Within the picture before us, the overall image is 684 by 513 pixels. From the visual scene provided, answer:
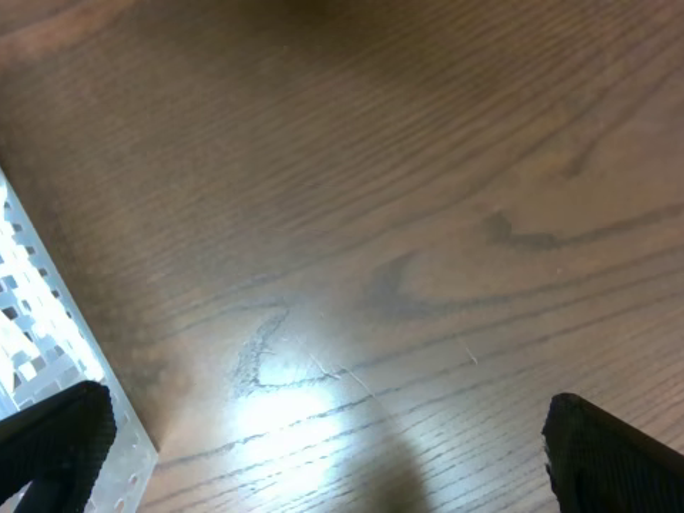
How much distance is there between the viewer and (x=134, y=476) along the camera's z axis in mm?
246

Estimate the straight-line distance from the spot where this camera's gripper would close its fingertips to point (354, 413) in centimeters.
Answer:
19.7

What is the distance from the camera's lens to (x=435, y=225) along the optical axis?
0.870 ft

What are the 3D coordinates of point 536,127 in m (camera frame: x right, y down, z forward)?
(0.107, -0.071, 0.259)

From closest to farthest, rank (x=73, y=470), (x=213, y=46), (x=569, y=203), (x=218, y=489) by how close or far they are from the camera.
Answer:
(x=73, y=470) → (x=213, y=46) → (x=569, y=203) → (x=218, y=489)

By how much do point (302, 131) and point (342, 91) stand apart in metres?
0.030

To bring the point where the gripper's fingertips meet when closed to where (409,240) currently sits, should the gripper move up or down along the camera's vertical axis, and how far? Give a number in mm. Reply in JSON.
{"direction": "up", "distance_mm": 44}

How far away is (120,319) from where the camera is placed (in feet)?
0.874

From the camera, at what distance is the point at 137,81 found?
0.246 m

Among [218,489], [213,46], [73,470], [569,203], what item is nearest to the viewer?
[73,470]

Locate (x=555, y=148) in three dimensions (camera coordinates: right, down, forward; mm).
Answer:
(119, -60, 261)

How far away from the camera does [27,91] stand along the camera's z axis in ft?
0.801

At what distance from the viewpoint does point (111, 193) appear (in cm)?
25.5

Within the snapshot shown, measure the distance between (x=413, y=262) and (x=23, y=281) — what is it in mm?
206

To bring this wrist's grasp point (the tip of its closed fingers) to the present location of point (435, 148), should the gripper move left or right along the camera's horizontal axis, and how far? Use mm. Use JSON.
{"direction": "right", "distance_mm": 55}

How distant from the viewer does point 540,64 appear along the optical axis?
25.3 centimetres

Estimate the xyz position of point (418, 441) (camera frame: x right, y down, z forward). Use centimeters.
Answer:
(4.7, 11.4, 28.6)

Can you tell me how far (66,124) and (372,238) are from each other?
181 mm

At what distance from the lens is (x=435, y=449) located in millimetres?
288

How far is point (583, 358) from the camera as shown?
11.10 inches

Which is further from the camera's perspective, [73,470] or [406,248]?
[406,248]

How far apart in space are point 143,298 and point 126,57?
134mm

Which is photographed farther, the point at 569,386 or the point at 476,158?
the point at 569,386

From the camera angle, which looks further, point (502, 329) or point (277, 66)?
point (502, 329)

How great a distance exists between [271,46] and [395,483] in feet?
0.882

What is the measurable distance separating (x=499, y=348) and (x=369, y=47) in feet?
0.614

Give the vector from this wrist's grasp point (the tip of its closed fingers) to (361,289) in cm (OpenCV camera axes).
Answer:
(1.5, -1.5, 17.5)
